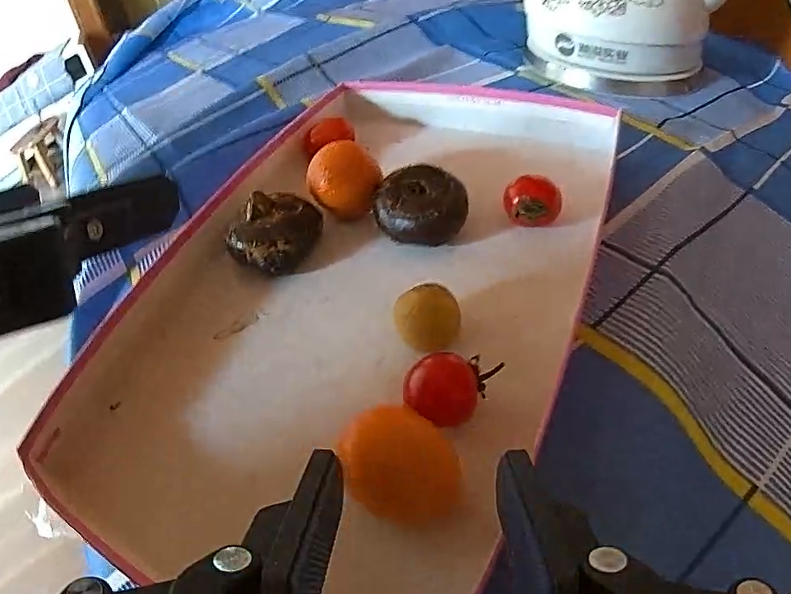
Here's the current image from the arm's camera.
If you guide a person facing the camera toward the pink-rimmed white cardboard tray @ 189,416 by clock directions, with 12 straight ahead, is it closer to 9 o'clock or 3 o'clock? Answer: 3 o'clock
Would pulling the pink-rimmed white cardboard tray @ 189,416 to the left bring it closer to the centre of the photo? Answer: no
Rotating the image by a half turn, which half holds the blue plaid cloth @ 774,264, right or left? Answer: left
